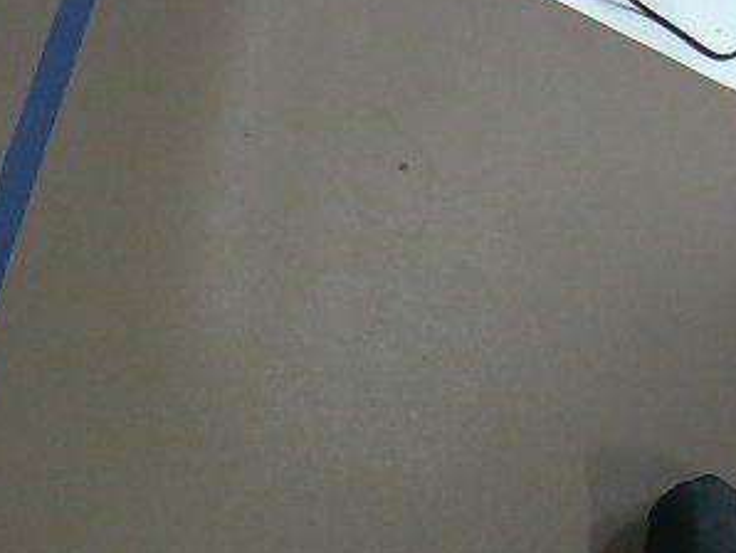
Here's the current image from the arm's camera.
(1) I need to know which of the surface at <571, 181> and the surface at <458, 544> is farther from the camera.
A) the surface at <458, 544>
B) the surface at <571, 181>
Solution: B
(2) I need to know which of the surface at <206, 470> and the surface at <727, 33> is farther from the camera.
A) the surface at <727, 33>
B) the surface at <206, 470>
Solution: A
(3) I need to know which of the surface at <58, 443> and the surface at <623, 406> is farther from the camera.
A) the surface at <623, 406>
B) the surface at <58, 443>
Solution: A
(4) How far does the surface at <324, 295> lie from the point of view of this shot?
A) 14.1 inches
B) 7.7 inches
Solution: A
(5) Work out how far the surface at <58, 443> is from the surface at <571, 181>.
A) 30.4 inches
B) 56.4 inches
C) 16.4 inches
D) 8.9 inches
Solution: D
(6) What's the spatial distance between the surface at <623, 406> and the surface at <727, 33>?
A) 16.2 inches
B) 9.1 inches
C) 2.9 inches
D) 5.1 inches
Solution: A
(7) From the surface at <206, 470>, how far is the surface at <458, 544>?
A) 3.2 inches
B) 6.6 inches
Solution: A
